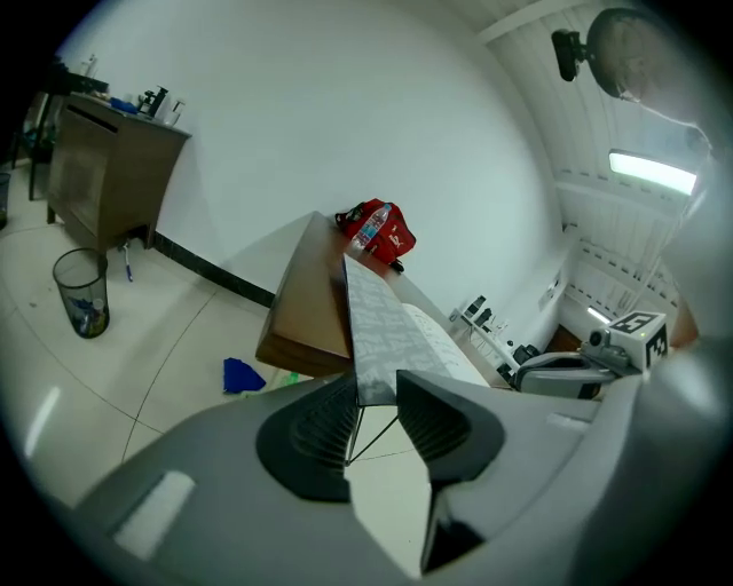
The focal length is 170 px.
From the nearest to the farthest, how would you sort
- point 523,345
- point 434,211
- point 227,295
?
point 227,295, point 434,211, point 523,345

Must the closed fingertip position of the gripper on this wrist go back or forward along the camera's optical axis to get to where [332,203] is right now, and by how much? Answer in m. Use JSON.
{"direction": "forward", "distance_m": 0.780}

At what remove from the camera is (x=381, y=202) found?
84.4cm

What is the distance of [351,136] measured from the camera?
73.3 cm

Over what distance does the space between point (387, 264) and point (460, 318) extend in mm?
1163

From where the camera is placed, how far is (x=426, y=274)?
129.5 cm

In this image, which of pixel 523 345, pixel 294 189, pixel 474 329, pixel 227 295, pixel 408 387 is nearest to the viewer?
pixel 408 387

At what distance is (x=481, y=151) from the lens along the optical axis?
911 mm

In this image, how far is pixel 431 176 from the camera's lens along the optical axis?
3.086 feet

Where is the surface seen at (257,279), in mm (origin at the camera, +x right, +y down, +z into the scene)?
(-706, -70, 969)

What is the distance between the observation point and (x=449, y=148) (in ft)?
2.843

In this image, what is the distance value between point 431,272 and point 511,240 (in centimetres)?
97.6

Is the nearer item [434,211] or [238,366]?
[238,366]

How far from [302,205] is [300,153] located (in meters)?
0.275

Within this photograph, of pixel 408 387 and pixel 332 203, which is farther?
pixel 332 203

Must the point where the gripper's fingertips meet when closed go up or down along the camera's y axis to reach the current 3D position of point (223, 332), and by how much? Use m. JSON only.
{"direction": "down", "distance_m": 0.158}

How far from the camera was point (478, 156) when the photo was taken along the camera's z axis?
0.924 meters

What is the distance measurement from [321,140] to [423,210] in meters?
0.727

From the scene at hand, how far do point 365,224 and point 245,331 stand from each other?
83.7cm

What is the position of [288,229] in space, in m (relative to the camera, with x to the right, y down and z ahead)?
(-0.462, -0.348, 0.891)

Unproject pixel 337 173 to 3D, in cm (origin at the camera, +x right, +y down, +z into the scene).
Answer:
(-17.6, -63.4, 81.7)

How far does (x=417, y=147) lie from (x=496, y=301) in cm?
180.4

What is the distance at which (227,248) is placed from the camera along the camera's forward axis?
0.832 meters

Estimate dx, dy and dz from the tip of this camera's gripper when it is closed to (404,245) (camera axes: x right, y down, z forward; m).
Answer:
(0.177, -0.297, 0.784)

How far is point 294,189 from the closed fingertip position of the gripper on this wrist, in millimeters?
997

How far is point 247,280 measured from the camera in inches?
37.65

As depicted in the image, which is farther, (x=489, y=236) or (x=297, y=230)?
(x=489, y=236)
